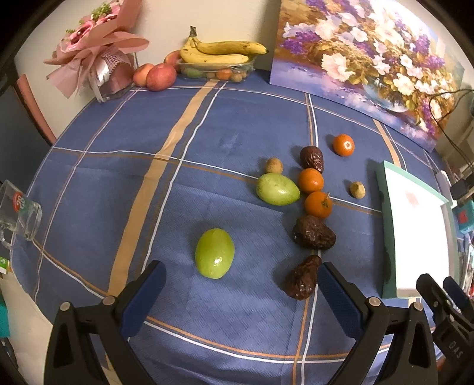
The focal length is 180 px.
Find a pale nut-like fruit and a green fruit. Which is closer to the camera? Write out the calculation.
Pale nut-like fruit: pixel (358, 190), depth ≈ 22.2 cm
Green fruit: pixel (214, 249), depth ≈ 16.5 cm
Depths: 16.5 < 22.2
Answer: green fruit
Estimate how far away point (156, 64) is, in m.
0.389
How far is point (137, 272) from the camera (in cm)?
17.7
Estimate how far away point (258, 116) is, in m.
0.294
